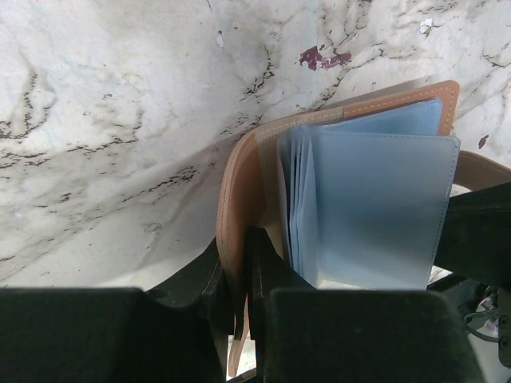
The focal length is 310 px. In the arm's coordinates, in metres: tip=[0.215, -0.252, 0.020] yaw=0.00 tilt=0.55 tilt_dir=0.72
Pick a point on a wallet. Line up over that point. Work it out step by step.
Wallet: pixel (249, 203)
Going straight down, the gripper lands at: (237, 225)
Offset right in the image: about 0.002 m
Offset up in the image: about 0.020 m
Image right, in the arm's axes = (cos(yaw), sin(yaw)) = (cos(0.00), sin(0.00)) = (1.000, 0.000)
Image up, in the arm's axes = (-sin(yaw), cos(yaw)) = (0.000, 1.000)
Move = offset right * image right + offset up * image up = 0.002 * (1.000, 0.000) + 0.020 * (0.000, 1.000) = (0.002, 0.020) m
Target = tip + move = (0.215, -0.252) + (0.002, 0.020) = (0.217, -0.232) m
Distance to move = sqrt(0.002^2 + 0.020^2) = 0.02010 m
Lined up to begin with (within 0.02 m)? 0.02010 >= 0.02, so no
